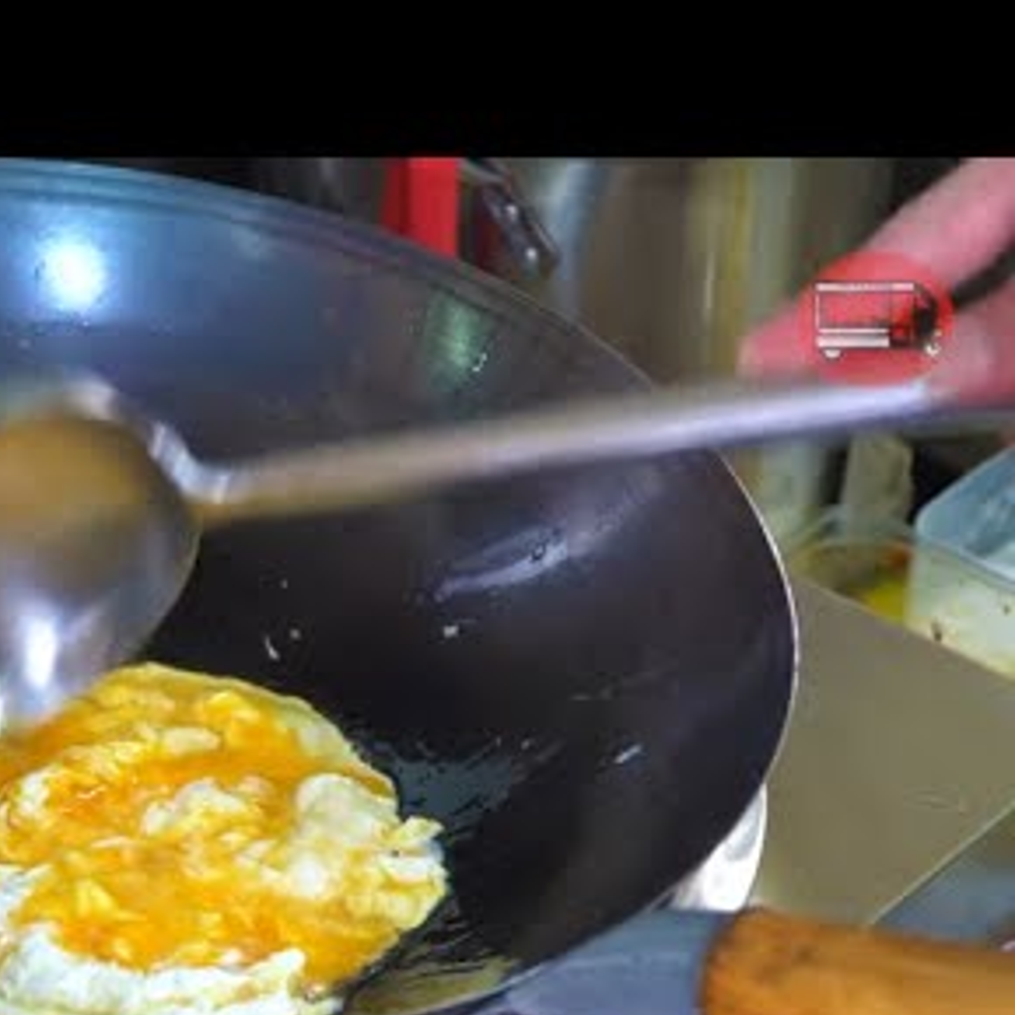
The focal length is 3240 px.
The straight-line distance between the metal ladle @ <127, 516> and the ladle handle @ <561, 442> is 12 cm.
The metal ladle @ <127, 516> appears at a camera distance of 86 cm.
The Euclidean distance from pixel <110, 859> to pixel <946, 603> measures 39 cm.
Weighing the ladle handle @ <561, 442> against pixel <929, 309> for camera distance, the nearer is the ladle handle @ <561, 442>.
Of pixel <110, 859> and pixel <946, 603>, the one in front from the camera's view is pixel <110, 859>.
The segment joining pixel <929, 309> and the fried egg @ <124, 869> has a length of 33 cm.
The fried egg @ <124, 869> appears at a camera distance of 83 cm.
